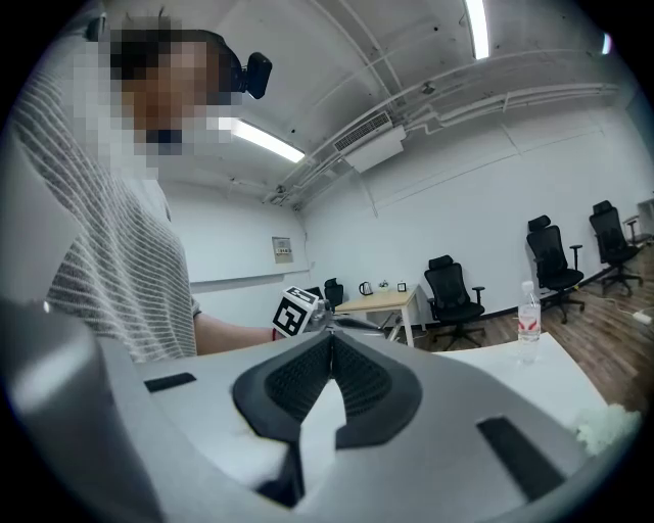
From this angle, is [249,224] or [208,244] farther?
[249,224]

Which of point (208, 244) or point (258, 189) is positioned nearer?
point (208, 244)

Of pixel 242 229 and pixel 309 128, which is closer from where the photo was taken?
pixel 309 128

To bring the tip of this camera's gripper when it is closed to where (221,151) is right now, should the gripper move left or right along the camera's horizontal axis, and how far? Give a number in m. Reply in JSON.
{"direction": "left", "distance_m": 1.634}

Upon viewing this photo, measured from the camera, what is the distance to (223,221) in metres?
2.30

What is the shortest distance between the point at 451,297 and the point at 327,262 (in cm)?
233.3

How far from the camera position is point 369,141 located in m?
1.86

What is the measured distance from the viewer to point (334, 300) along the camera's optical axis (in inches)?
111.95

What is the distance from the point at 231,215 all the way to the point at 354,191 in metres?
2.33

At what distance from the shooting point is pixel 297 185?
284.5 centimetres

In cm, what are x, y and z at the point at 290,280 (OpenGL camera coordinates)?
(-80.5, -46.9, -315.4)

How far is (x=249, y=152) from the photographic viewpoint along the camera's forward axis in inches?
79.20

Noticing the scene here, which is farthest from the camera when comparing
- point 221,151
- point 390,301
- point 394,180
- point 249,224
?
point 249,224

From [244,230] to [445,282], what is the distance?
3.27m

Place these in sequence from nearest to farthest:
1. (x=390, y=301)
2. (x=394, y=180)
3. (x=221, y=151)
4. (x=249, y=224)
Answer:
1. (x=390, y=301)
2. (x=221, y=151)
3. (x=394, y=180)
4. (x=249, y=224)

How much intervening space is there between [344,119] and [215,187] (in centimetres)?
249.9

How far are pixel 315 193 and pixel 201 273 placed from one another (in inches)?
106.06

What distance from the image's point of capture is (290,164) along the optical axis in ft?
8.34

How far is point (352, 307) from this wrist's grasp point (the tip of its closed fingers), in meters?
1.76

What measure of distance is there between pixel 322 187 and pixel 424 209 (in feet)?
7.20

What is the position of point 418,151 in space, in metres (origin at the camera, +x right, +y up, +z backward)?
(1.479, 1.765, -2.050)

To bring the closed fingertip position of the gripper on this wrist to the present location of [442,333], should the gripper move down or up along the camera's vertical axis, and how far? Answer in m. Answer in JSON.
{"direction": "down", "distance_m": 0.957}

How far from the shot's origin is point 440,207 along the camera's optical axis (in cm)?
193.5

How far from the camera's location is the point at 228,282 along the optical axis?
86.34 inches

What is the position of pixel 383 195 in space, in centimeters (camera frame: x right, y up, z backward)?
(94.7, 108.6, -249.5)

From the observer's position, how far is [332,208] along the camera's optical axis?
319.4 cm

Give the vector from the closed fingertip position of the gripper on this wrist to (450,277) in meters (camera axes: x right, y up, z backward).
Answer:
(1.571, -0.197, -1.586)
